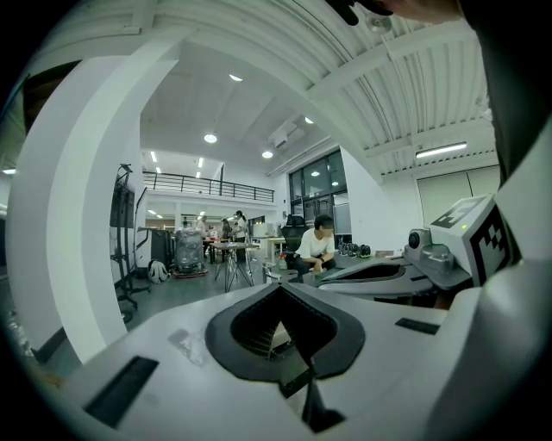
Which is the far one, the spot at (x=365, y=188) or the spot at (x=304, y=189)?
The spot at (x=304, y=189)
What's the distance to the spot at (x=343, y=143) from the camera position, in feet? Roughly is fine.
6 feet
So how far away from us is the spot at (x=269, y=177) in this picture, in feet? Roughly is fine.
25 feet
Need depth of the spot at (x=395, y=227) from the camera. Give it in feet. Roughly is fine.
11 feet
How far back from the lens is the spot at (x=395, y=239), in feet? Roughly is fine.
11 feet
